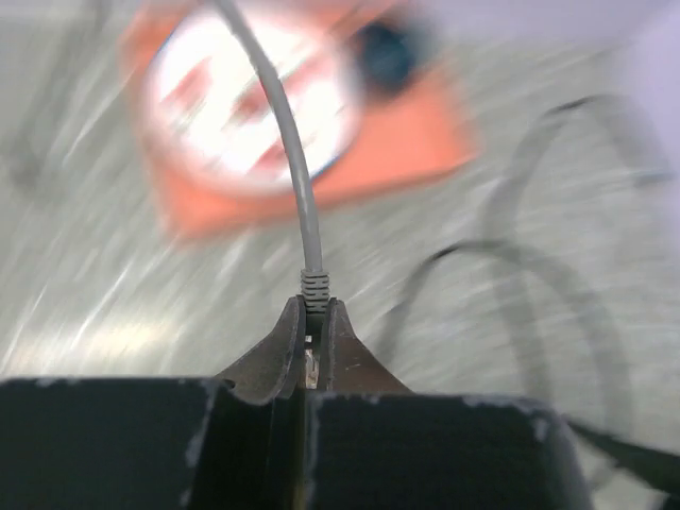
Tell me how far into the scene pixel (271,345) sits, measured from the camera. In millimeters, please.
98 mm
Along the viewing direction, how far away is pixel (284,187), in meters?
0.433 m
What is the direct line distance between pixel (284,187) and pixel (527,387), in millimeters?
375 mm
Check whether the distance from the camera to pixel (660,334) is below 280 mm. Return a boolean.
false
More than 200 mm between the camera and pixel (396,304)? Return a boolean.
true
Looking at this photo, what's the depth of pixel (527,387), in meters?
0.504 m
